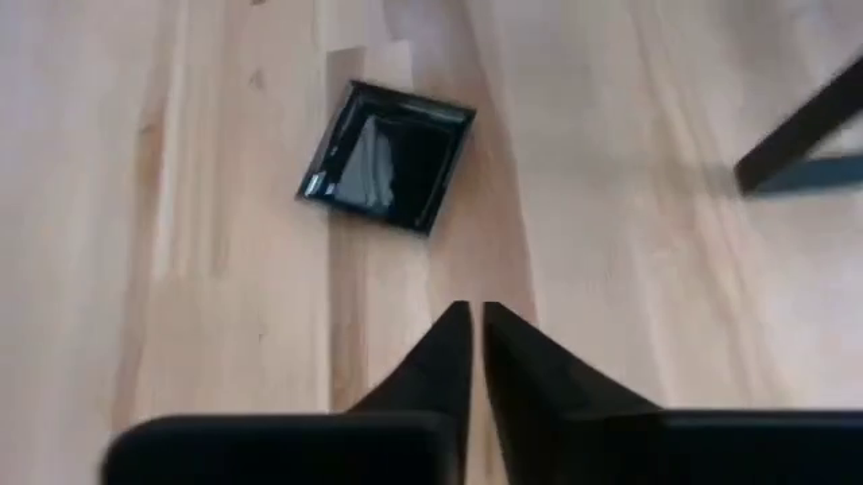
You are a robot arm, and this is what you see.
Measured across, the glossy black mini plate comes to 65 mm.
